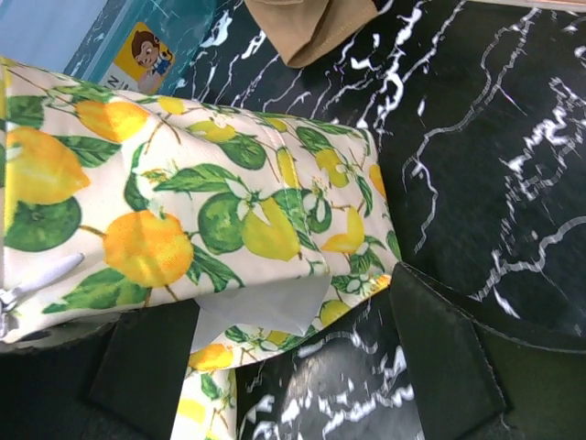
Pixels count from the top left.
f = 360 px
How far is the surface at 290,42 from where the picture was taken? Round it. Tell me briefly. -> Depth: 0.26 metres.
How far is the surface at 441,163 from where the picture was taken? Round it. Tell me briefly. -> Depth: 0.21 metres.
How far is the surface at 62,58 from where the picture was taken? Round it. Tell me briefly. -> Depth: 0.46 metres.
How far is the surface at 248,240 from where the picture was taken? Round it. Tell me briefly. -> Depth: 0.12 metres.
How far is the surface at 431,31 from where the picture was taken? Round it. Tell me briefly. -> Depth: 0.24 metres.
How far is the surface at 521,402 from where the picture was taken? Round it. Tell me briefly. -> Depth: 0.06 metres.
Estimate depth: the surface at 142,117. Round it. Tell me briefly. -> Around 0.12 metres.
